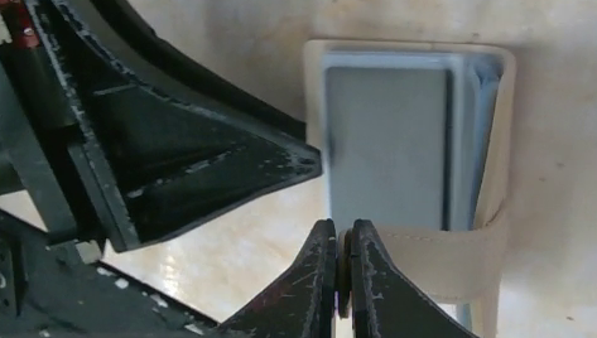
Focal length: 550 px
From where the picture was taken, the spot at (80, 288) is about 39.8 cm away.
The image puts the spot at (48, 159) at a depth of 18.8 cm.
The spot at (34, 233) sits 40.9 cm from the camera.
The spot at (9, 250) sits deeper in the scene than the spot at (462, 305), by 20.1 cm.
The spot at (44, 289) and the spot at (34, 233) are 4.3 cm apart.
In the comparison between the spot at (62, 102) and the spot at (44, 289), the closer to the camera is the spot at (62, 102).
